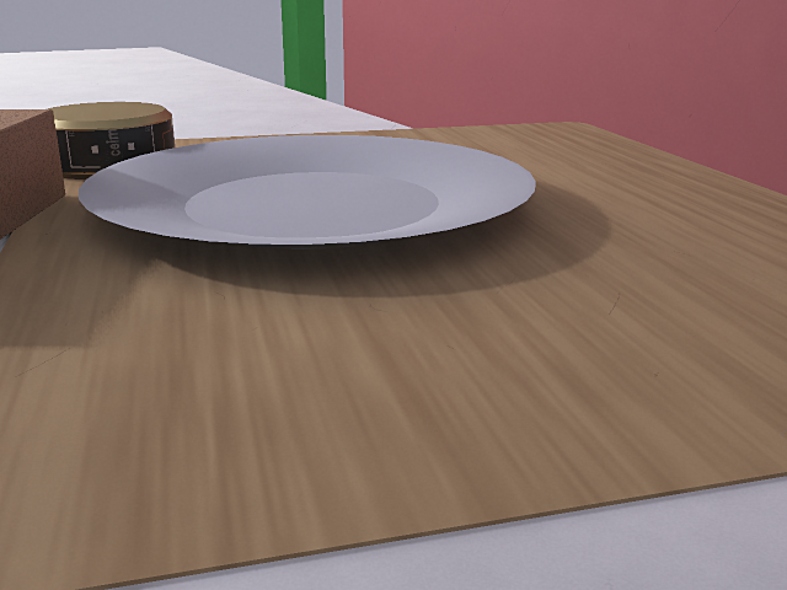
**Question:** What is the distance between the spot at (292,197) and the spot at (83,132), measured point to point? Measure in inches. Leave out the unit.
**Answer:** 5.5

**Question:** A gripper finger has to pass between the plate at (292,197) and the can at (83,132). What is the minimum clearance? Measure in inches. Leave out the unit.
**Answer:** 0.6

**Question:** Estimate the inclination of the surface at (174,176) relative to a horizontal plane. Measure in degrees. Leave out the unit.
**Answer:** 16

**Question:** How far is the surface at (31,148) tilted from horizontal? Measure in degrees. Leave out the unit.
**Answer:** 90

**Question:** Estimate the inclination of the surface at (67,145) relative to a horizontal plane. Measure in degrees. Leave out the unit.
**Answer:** 90

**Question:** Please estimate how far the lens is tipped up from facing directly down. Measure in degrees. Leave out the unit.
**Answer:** 68

